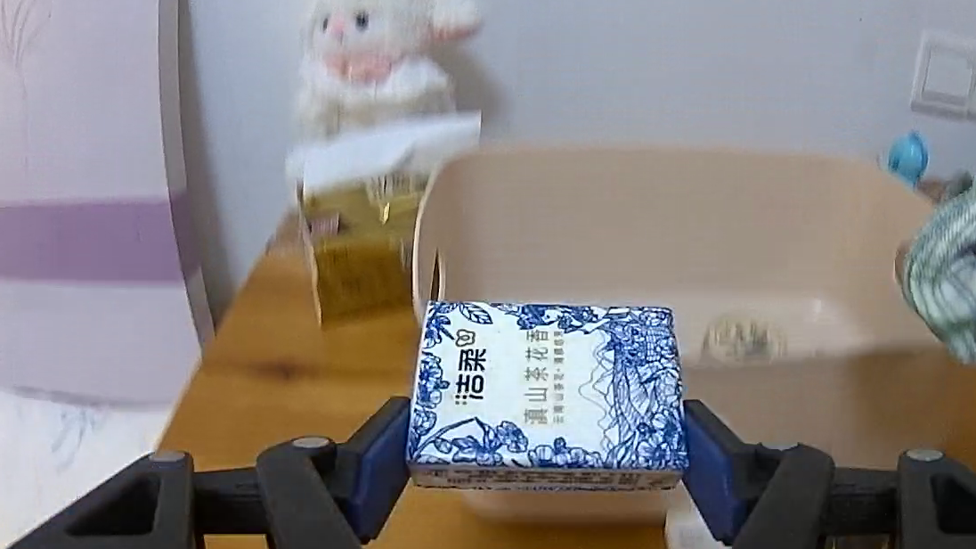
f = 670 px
To grasp the small wrapper at (x=549, y=397), the gripper must open about 2 inches.
The small wrapper at (x=549, y=397) and the white plush lamb differ in depth, and the closer of them is the small wrapper.
